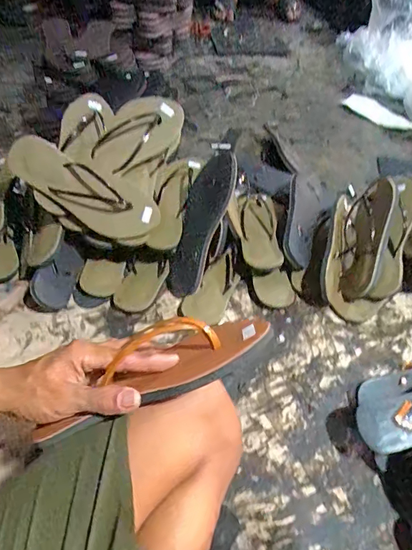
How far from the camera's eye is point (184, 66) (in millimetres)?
1599

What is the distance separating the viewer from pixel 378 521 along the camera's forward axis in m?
0.519

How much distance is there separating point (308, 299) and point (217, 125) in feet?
2.254

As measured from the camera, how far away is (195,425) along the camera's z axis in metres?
0.389

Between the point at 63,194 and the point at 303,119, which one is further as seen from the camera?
the point at 303,119

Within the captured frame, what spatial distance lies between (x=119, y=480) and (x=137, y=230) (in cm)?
42.6

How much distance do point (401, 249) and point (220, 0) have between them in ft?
4.450

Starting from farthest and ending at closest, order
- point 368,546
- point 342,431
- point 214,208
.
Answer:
point 214,208
point 342,431
point 368,546

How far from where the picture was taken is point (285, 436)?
1.915 feet

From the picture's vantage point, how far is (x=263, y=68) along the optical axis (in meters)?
1.483

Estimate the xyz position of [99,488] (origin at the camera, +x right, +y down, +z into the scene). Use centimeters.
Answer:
(-9.4, 18.6, 36.1)

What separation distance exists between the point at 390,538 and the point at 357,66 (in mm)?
1447

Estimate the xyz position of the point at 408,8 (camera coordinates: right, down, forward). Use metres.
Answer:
(0.647, -0.851, 1.319)

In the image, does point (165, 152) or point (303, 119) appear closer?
point (165, 152)

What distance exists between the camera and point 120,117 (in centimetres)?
68.3

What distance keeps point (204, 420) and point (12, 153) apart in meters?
0.534

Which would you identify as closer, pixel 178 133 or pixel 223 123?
pixel 178 133

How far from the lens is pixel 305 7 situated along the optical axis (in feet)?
5.864

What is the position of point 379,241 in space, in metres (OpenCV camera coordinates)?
(0.297, -0.057, 0.705)

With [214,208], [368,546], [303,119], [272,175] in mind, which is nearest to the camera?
[368,546]

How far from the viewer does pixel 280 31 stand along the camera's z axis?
176.9 centimetres

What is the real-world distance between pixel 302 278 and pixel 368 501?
1.203 feet

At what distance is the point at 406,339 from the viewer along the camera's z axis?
2.269ft
